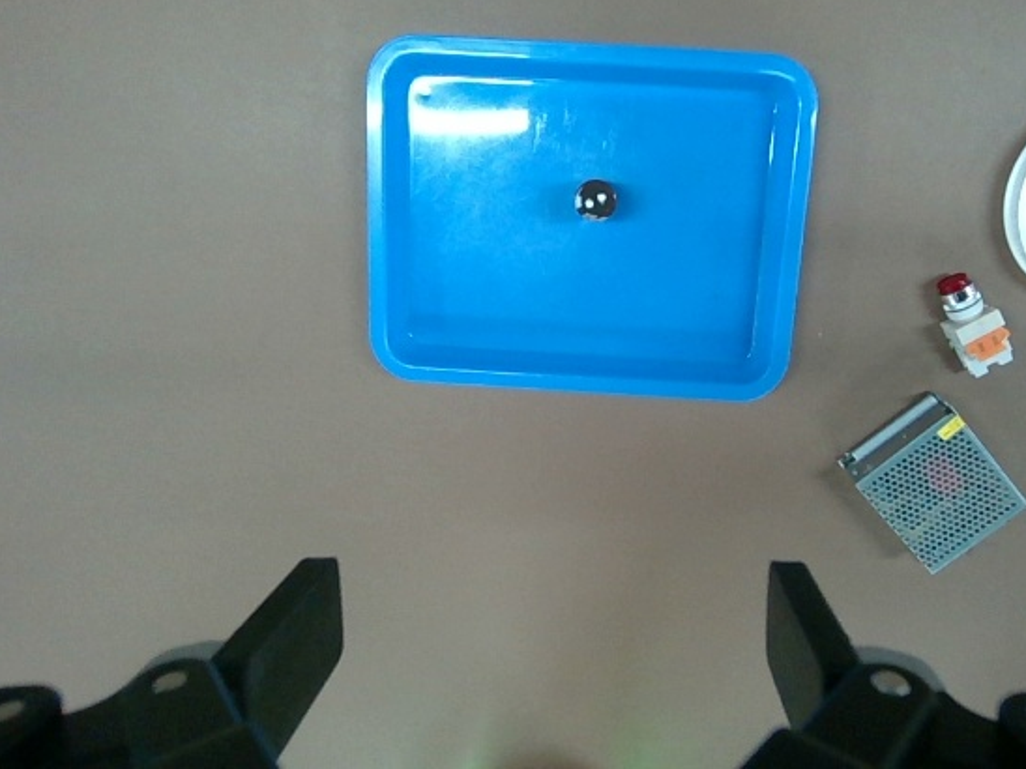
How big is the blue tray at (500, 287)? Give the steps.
Real span ≈ 33.1 cm
Edges: (370, 204), (801, 230)
Span in pixels = √((801 − 370)² + (230 − 204)²) = 432 px
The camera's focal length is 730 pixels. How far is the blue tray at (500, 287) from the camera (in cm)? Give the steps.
Distance from the camera = focal length × real span / span in pixels = 730 × 33.1 / 432 = 55.9 cm
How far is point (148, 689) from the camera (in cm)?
10.2
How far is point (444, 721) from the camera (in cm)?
69.2
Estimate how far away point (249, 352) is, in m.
0.613
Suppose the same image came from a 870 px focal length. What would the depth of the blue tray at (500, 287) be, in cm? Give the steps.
Distance from the camera = focal length × real span / span in pixels = 870 × 33.1 / 432 = 66.7 cm
